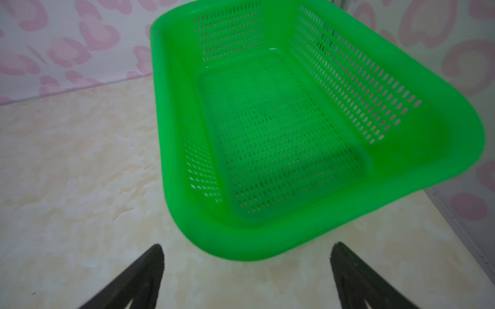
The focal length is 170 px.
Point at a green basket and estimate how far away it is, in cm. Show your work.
Position in the image: (160, 107)
Edge pixels: (161, 160), (404, 52)
Span in the image = √((404 - 161)² + (160 - 52)²) = 266 px
Actual span ≈ 26.6 cm
Distance from the camera = focal length × actual span / span in the image = 170 × 26.6 / 266 = 17.0 cm
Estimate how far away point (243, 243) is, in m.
0.110
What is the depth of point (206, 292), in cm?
17.7
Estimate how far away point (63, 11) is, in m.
0.292
